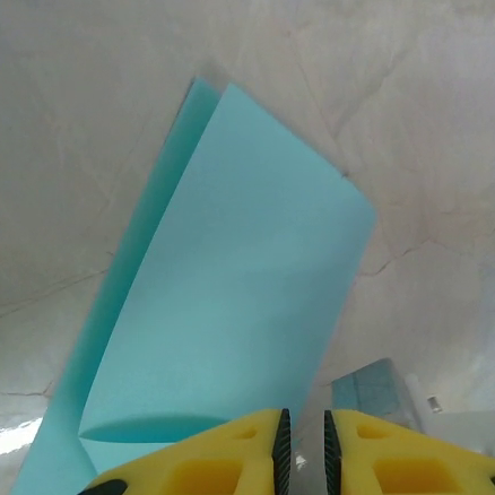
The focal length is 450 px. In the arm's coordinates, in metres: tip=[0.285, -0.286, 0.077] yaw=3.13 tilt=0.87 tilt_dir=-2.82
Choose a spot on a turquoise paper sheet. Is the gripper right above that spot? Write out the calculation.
Turquoise paper sheet: at (217, 336)
Going straight down, the gripper lands at: (155, 356)
Gap right in the picture ~ 0.023 m
Gap up in the picture ~ -0.001 m
Picture right, in the arm's axes = (cos(yaw), sin(yaw)) = (cos(3.13), sin(3.13)) = (-1.000, 0.012)
Picture up, in the arm's axes = (-sin(yaw), cos(yaw)) = (-0.012, -1.000)
Move = gap right * picture right + gap up * picture up = 0.023 * (-1.000, 0.012) + (-0.001) * (-0.012, -1.000) = (-0.023, 0.001) m
Goal = tip + move = (0.285, -0.286) + (-0.023, 0.001) = (0.262, -0.285) m
Length of the move = sqrt((-0.023)**2 + 0.001**2) = 0.023 m
Lined up (within 0.02 m)? 0.023 >= 0.02, so no
